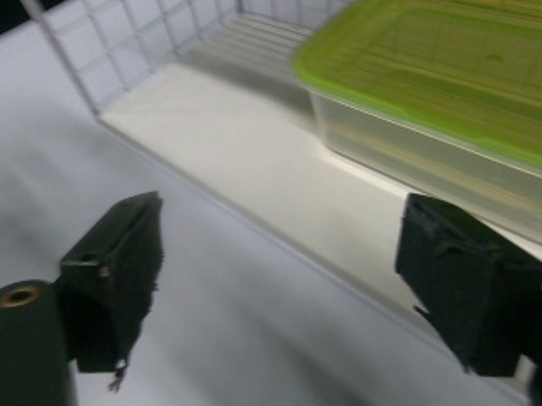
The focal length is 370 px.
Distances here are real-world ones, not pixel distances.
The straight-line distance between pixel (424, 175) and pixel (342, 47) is 7.4 centimeters.
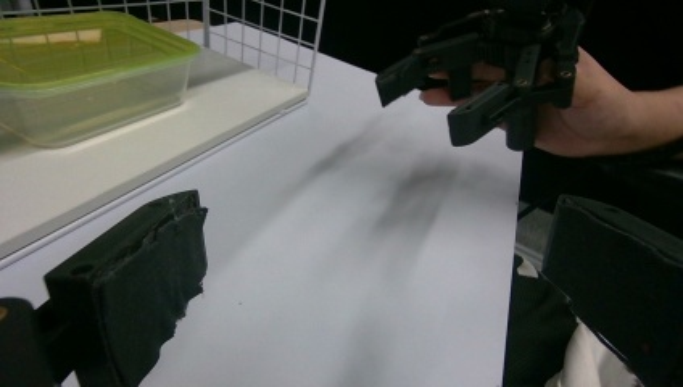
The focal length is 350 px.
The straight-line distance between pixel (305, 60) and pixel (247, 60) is 9.2 centimeters.
